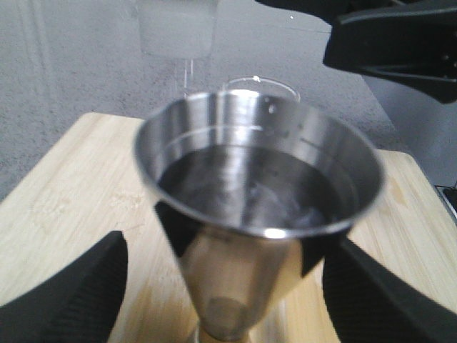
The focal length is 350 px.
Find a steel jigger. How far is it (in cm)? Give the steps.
Location: (260, 179)
Edges: (235, 90), (299, 281)
Size in pixels = sqrt((299 - 235)^2 + (281 - 90)^2) = 201 px
True size ≈ 4.7 cm
Depth = focal length * true size / size in pixels = 350 * 4.7 / 201 = 8.2 cm
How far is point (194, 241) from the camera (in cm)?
6.3
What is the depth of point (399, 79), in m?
0.169
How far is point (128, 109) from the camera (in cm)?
34.8
